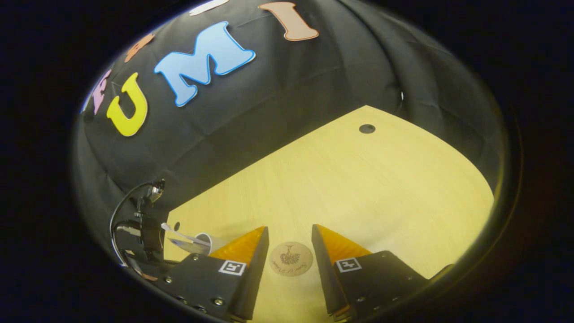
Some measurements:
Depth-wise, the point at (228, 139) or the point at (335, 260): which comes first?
the point at (335, 260)
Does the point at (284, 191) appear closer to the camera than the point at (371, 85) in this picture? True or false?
true
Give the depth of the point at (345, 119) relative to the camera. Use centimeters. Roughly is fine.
about 51 cm
